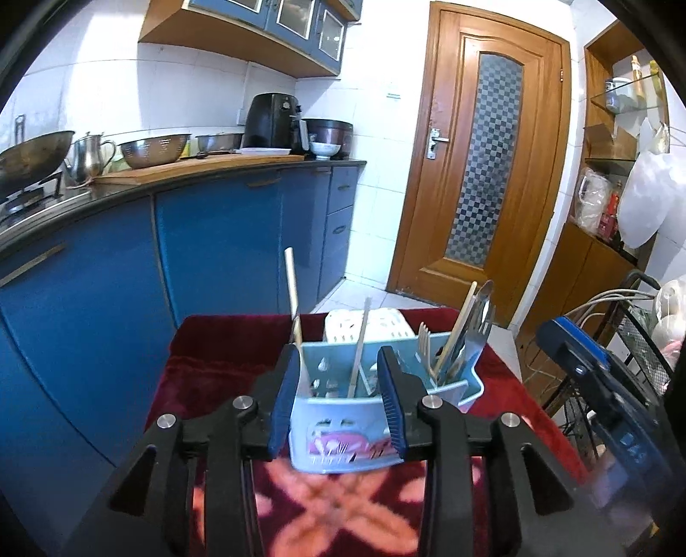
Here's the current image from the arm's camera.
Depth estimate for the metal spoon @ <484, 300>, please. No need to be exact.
Estimated at 24 cm.

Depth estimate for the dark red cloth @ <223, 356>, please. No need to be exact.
Estimated at 36 cm.

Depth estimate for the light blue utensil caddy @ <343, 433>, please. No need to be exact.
Estimated at 19 cm.

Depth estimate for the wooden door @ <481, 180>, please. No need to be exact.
Estimated at 125 cm.

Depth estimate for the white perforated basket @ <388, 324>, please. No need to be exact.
Estimated at 35 cm.

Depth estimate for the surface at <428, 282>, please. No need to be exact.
Estimated at 159 cm.

